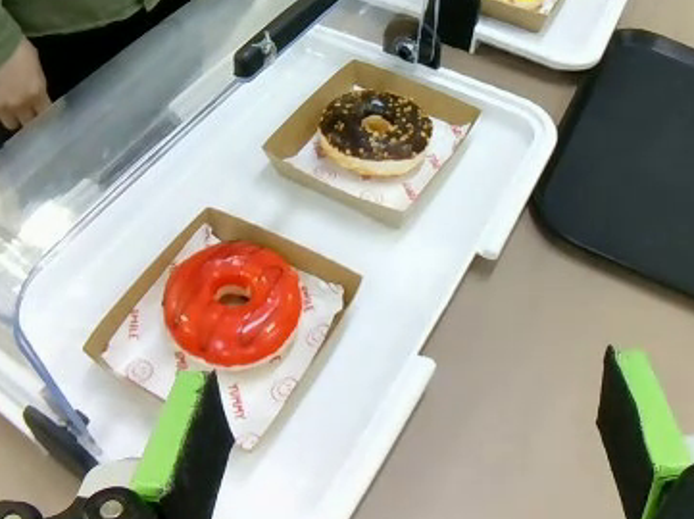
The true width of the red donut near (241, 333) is 0.089 m.
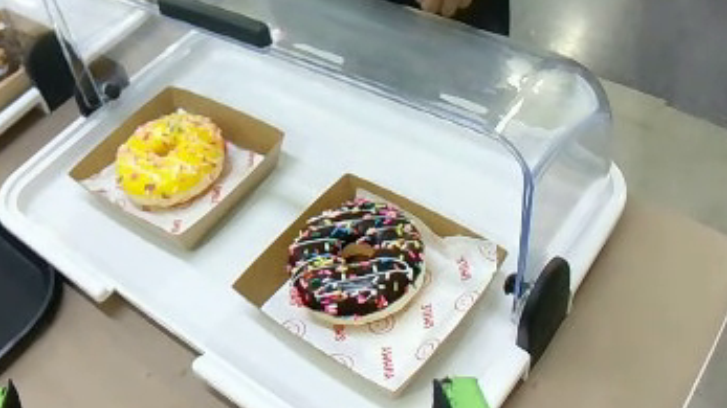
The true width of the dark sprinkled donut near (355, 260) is 0.091 m.
